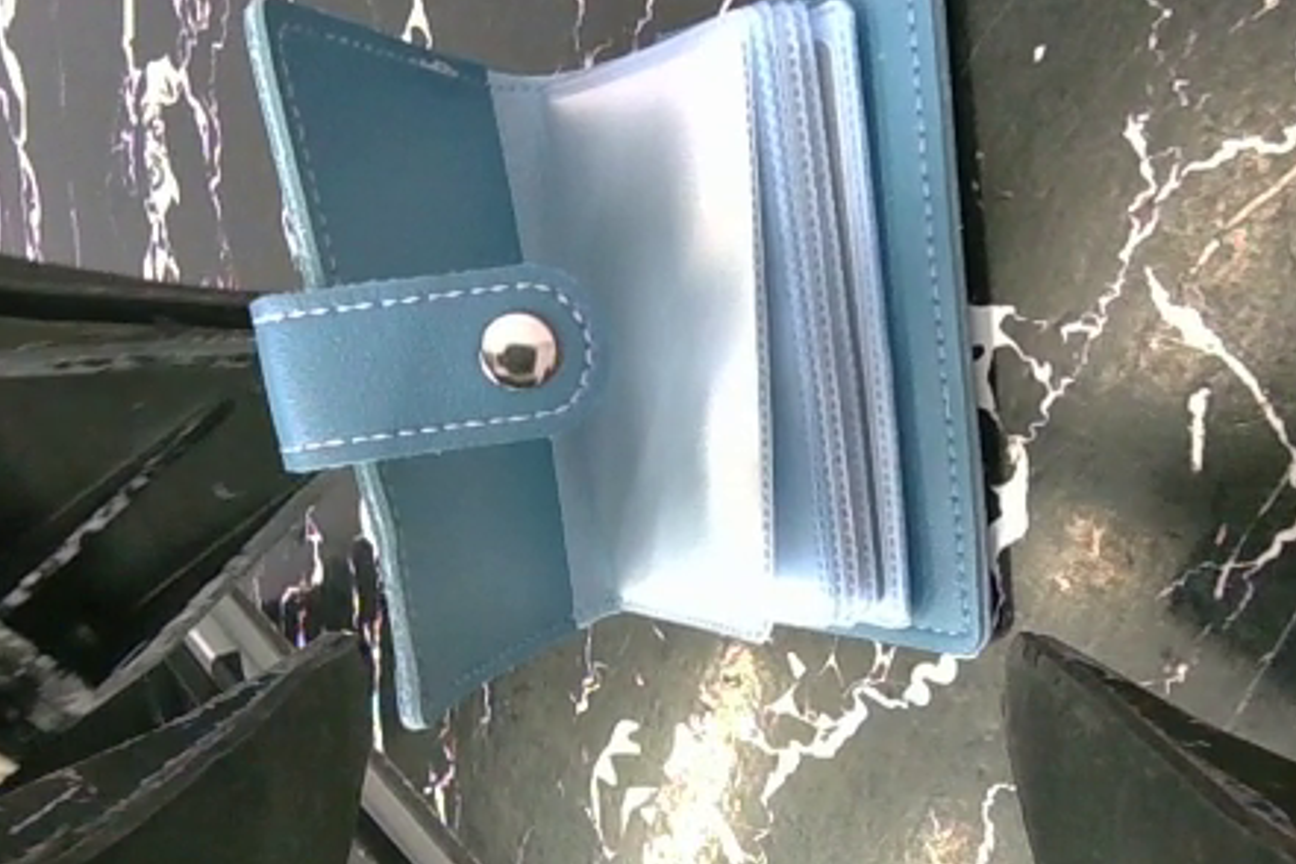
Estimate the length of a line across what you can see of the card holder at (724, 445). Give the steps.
True size ≈ 9.8 cm
Edge pixels: (261, 369), (961, 311)
Apparent size = √((961 - 261)² + (369 - 311)²) = 702 px
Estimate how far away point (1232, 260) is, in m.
0.143
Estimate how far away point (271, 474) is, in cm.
20.0
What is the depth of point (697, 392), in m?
0.189
